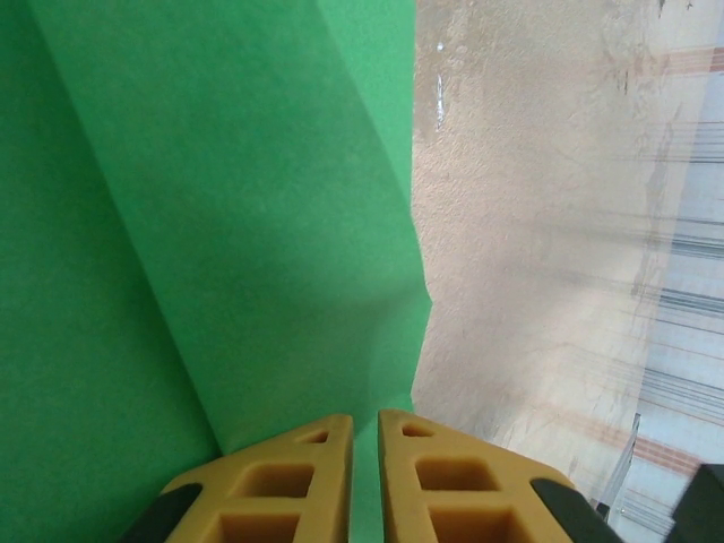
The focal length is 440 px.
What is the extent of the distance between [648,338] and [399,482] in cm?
60.7

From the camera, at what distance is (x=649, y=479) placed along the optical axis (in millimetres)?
634

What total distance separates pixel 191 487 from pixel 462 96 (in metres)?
0.102

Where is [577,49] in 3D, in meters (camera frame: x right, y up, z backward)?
(0.084, 0.084, -0.166)

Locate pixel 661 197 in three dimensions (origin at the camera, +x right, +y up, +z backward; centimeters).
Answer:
(28.0, 6.6, -40.2)

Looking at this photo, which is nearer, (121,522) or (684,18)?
(121,522)

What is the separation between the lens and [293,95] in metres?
0.069

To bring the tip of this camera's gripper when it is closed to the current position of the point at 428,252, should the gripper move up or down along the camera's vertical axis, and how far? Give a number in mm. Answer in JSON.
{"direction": "up", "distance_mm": 38}

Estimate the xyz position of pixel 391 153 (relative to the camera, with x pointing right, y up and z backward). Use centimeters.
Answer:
(0.7, 2.4, -9.0)

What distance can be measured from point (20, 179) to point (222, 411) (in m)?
0.042

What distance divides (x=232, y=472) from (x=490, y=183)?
104 millimetres

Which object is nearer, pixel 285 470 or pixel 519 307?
pixel 285 470

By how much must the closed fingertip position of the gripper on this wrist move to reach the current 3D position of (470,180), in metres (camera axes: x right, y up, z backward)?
(0.030, 0.059, -0.028)

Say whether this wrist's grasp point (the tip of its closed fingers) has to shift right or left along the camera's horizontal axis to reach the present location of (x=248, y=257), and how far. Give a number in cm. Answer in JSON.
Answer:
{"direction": "left", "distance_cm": 1.8}

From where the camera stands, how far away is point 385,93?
8.5 cm

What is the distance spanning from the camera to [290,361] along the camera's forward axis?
0.258 feet

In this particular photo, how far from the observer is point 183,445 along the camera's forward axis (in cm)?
6.6

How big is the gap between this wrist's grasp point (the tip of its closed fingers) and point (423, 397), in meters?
0.037

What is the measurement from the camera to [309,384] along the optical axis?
0.274 ft

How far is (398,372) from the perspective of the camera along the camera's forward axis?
0.106 meters

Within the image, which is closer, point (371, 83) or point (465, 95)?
point (371, 83)

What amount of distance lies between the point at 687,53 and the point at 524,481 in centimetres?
42.9

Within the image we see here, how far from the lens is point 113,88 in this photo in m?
0.050

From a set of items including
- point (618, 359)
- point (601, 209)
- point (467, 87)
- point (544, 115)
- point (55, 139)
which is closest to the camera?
point (55, 139)

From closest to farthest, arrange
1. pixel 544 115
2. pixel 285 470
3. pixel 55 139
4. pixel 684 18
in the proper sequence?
pixel 55 139 → pixel 285 470 → pixel 544 115 → pixel 684 18

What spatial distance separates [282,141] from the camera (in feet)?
0.225

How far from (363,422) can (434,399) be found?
0.127 feet
